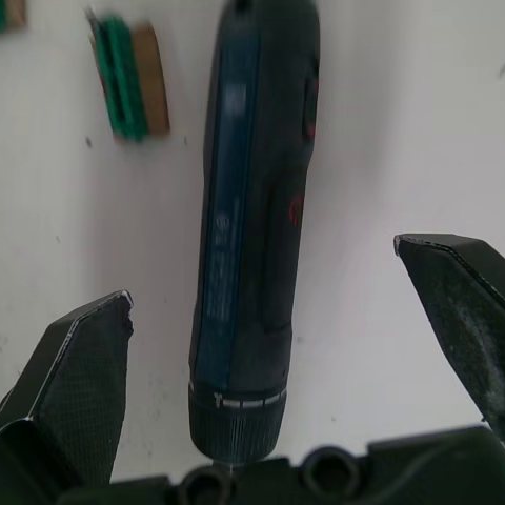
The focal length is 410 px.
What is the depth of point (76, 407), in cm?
7.2
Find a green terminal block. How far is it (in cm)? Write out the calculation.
Location: (117, 63)
Endpoints: (103, 82), (138, 75)
Apparent size = √((138 − 103)² + (82 − 75)²) = 36 px
Physical size ≈ 1.3 cm
Depth = focal length × physical size / apparent size = 410 × 1.3 / 36 = 14.8 cm
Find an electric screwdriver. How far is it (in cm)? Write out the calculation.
Location: (264, 89)
Endpoints: (202, 226), (300, 235)
Apparent size = √((300 − 202)² + (235 − 226)²) = 98 px
Physical size ≈ 3.1 cm
Depth = focal length × physical size / apparent size = 410 × 3.1 / 98 = 13.0 cm
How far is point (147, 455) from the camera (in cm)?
18.3
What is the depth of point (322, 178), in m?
0.146
